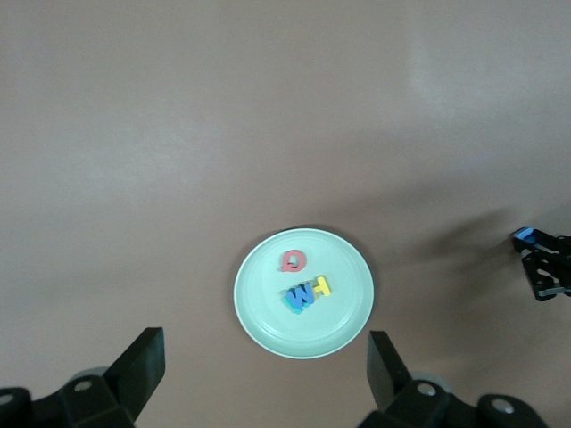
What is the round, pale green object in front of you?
It is a plate.
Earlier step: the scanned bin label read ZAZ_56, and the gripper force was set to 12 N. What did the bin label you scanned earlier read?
ZAZ_56
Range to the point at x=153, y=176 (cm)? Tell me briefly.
48 centimeters, roughly.
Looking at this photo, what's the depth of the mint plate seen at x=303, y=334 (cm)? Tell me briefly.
Looks like 53 centimeters.
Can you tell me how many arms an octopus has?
Eight arms
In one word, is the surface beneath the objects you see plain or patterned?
Plain
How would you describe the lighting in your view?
Soft and fairly dim, with faint shadows
